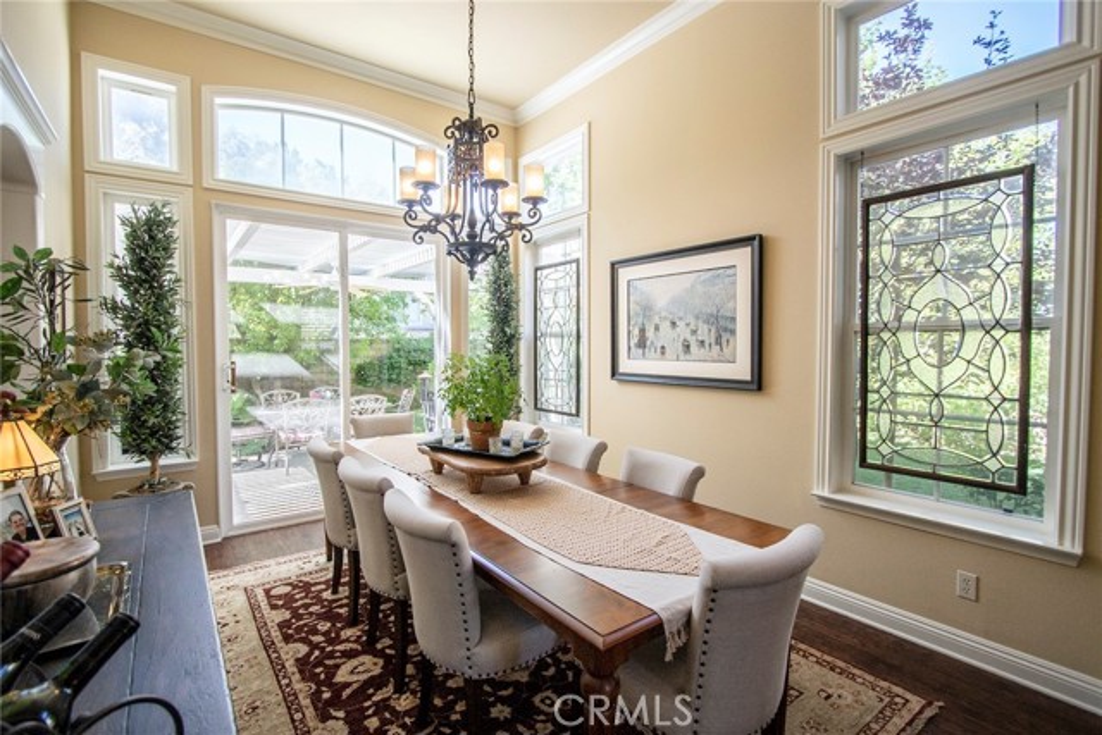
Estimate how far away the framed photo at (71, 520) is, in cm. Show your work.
Opposite edges: (79, 497), (91, 537)
Actual span ≈ 13.1 cm
Span in the image = √((91 - 79)² + (537 - 497)²) = 42 px
Focal length ≈ 520 px
Distance = focal length · actual span / span in the image = 520 · 13.1 / 42 = 162.2 cm
